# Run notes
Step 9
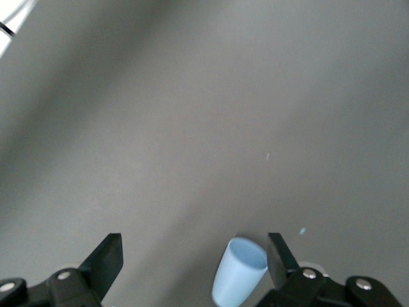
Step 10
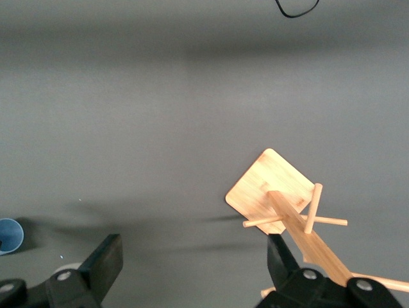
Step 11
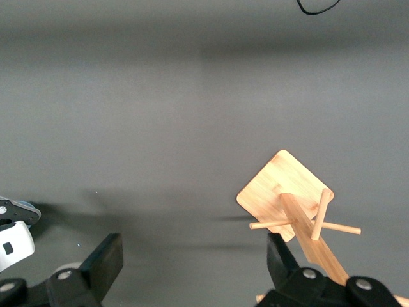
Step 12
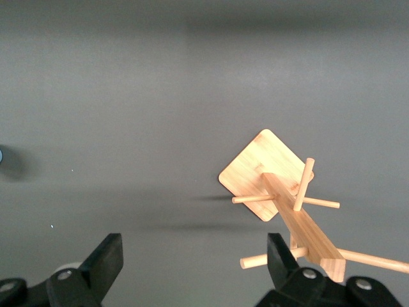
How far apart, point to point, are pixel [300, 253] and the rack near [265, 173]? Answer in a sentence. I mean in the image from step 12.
Taking depth into account, pixel [300, 253] and the rack near [265, 173] are 288 mm apart.
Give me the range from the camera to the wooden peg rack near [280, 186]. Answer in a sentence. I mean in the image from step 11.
Measured from the camera, the wooden peg rack near [280, 186] is 562 mm away.
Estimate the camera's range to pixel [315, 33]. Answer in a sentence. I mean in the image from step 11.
The camera's distance to pixel [315, 33] comes out to 523 mm.
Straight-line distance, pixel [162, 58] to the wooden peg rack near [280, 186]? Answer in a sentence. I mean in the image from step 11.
A straight line from pixel [162, 58] to the wooden peg rack near [280, 186] would be 393 mm long.
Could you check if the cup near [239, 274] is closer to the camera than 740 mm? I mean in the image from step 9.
yes
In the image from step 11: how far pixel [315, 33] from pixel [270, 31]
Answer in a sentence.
A string stretched from pixel [315, 33] to pixel [270, 31] would measure 96 mm.
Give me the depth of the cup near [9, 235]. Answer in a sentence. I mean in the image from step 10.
From the lens, the cup near [9, 235] is about 592 mm away.
